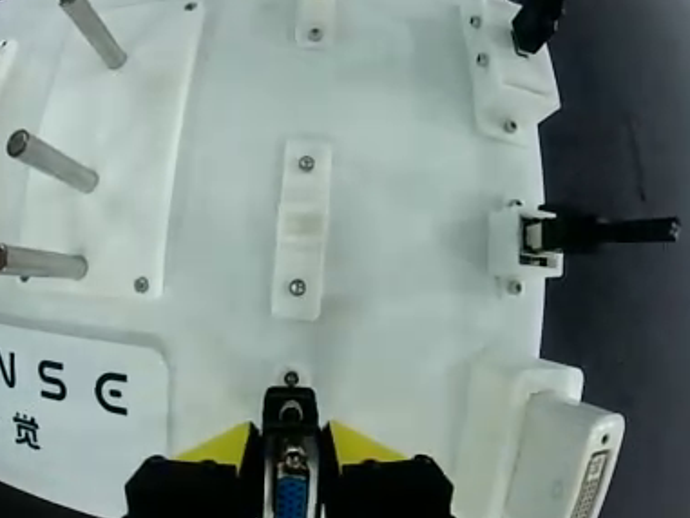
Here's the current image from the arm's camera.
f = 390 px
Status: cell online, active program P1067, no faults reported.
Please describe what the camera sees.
A white board fills most of the view, with metal pegs on the left and small white blocks screwed onto it. Black parts stick out past its right edge over a dark surface. At the bottom, a black and yellow gripper is near a connector with a blue face, and a sign with black lettering is at the lower left.
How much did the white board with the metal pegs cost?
Can't tell from the photo.
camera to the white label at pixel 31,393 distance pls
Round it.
Approximately 4 in.
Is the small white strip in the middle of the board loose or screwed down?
It is screwed down with a screw near each end.
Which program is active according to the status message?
P1067
